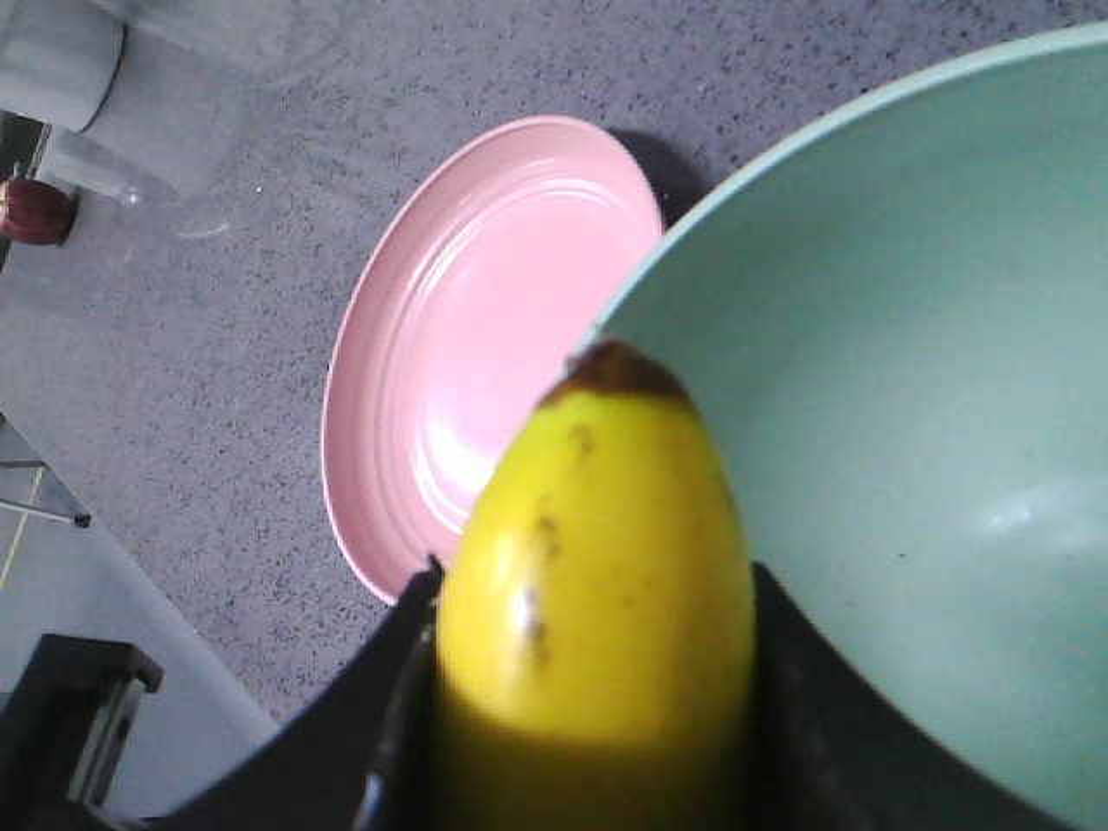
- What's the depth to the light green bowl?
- 188mm
